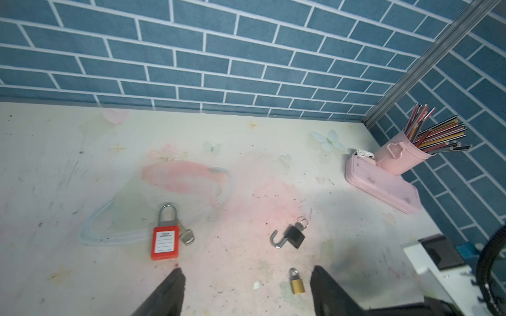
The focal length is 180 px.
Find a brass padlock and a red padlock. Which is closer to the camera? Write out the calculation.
Brass padlock: at (297, 286), depth ≈ 30.9 cm
Red padlock: at (164, 247), depth ≈ 28.1 cm
Comparison: 28.1 < 30.9
Closer to the camera: red padlock
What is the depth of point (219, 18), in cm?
35.7
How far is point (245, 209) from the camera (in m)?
0.371
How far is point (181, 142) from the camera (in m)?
0.420
